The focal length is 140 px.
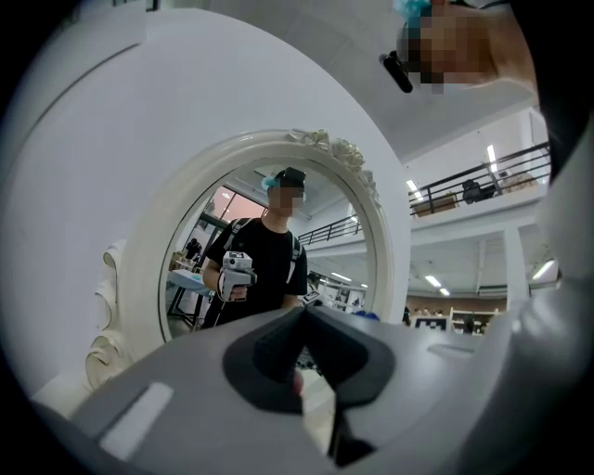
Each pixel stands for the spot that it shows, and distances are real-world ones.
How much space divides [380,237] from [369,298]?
0.173 meters

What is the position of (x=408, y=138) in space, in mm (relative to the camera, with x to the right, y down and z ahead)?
(2776, -2506, 2581)

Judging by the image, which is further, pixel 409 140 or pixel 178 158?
pixel 409 140

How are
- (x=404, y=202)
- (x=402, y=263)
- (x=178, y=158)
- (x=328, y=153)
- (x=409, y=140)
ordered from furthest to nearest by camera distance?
(x=409, y=140), (x=404, y=202), (x=402, y=263), (x=328, y=153), (x=178, y=158)

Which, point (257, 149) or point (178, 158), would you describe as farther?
point (257, 149)

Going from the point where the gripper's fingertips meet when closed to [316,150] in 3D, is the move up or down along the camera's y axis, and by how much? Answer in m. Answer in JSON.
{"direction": "up", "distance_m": 0.246}

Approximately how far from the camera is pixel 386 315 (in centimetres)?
31.5

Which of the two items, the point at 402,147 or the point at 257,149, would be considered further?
the point at 402,147

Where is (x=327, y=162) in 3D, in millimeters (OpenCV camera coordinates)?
(66, -178, 310)

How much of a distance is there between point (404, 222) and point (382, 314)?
0.437 m

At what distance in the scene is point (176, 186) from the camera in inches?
5.98

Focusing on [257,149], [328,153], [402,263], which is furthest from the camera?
[402,263]

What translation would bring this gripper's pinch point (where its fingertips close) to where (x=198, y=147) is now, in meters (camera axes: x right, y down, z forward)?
(-0.173, -0.200, 0.065)

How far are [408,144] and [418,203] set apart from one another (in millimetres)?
1701

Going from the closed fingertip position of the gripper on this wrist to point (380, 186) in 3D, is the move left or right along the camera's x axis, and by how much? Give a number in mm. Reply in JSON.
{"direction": "right", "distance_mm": 300}

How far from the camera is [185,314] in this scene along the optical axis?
199.8cm

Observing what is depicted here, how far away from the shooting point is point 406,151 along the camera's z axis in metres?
2.700

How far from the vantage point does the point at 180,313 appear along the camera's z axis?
1.985m

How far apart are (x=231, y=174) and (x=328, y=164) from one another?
221 mm

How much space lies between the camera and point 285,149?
0.831ft

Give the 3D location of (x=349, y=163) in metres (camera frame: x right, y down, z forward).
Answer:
(0.125, -0.184, 0.317)

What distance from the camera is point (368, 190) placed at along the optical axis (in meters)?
0.341

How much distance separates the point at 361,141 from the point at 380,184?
19.4cm

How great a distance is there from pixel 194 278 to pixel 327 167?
2.774 m

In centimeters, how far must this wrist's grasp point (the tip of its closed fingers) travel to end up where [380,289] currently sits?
32.3

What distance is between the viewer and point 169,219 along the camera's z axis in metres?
0.148

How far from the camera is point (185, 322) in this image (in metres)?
1.912
